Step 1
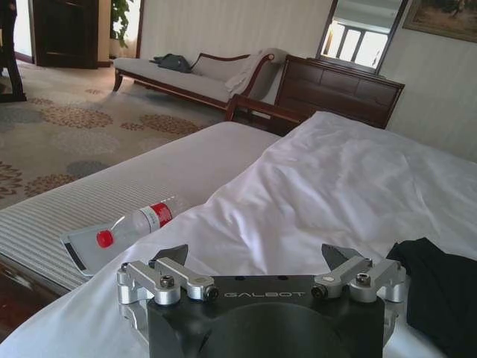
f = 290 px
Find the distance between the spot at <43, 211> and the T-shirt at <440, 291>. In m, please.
0.73
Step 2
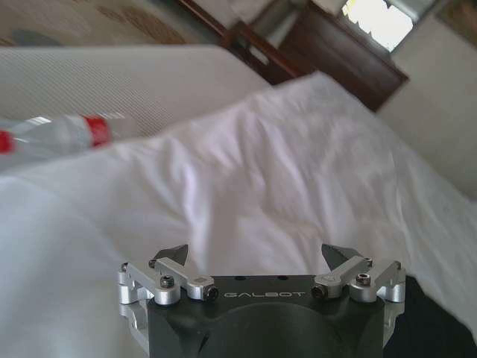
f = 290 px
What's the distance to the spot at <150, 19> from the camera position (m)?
2.48
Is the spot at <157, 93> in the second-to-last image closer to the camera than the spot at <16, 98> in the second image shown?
No
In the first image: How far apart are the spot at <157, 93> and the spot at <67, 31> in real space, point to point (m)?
1.36
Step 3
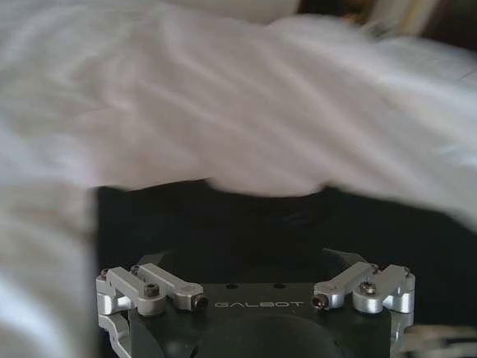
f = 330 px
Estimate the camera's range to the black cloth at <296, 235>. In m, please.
0.36
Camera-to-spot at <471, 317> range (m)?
0.33
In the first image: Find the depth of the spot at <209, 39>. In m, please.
3.57
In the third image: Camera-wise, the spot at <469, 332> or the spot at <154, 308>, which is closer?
spot at <154, 308>
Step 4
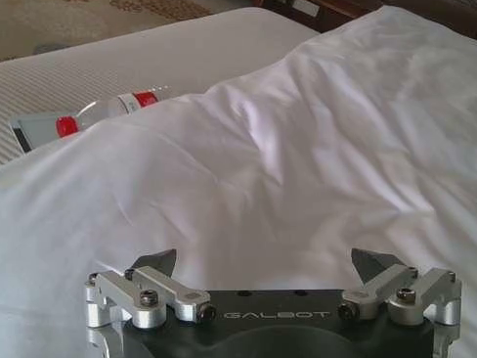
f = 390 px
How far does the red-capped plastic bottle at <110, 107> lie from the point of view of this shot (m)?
0.56
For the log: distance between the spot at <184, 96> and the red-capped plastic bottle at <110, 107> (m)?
0.20
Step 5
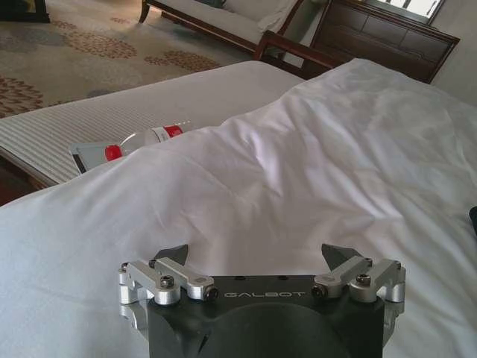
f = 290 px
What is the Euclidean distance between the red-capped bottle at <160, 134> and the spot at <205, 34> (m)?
3.48
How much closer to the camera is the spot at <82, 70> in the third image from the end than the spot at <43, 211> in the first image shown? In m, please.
0.09
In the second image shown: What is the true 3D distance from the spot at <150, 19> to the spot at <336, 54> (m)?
1.67
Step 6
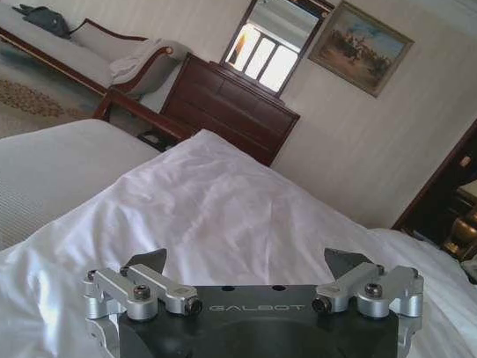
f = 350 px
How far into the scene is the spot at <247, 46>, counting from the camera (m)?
3.39
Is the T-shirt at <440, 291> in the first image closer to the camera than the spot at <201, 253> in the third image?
No
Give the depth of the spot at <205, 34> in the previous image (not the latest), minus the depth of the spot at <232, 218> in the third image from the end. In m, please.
3.30
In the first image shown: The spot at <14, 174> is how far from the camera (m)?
1.49
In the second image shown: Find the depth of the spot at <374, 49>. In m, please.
2.58
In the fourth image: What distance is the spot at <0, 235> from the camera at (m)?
0.20
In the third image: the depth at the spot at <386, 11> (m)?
2.28
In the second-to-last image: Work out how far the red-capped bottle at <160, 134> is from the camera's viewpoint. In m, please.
0.57
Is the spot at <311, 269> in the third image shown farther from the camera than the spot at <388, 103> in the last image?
No
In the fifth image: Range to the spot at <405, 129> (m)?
0.67
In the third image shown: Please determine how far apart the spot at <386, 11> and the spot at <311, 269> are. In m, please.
2.52
